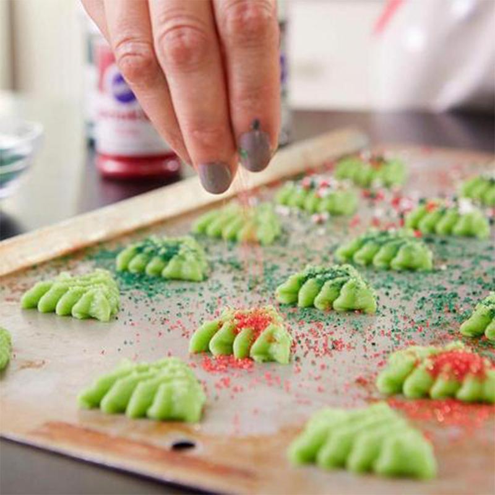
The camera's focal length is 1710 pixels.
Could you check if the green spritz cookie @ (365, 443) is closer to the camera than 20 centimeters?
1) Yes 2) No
2)
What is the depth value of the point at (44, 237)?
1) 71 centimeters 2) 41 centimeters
1)
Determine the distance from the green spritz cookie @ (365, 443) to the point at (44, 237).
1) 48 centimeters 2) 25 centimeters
2)
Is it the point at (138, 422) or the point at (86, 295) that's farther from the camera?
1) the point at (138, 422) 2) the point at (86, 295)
2)
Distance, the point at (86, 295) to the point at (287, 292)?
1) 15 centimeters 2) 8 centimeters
2)
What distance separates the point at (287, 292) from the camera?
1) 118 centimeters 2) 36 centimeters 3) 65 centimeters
3)
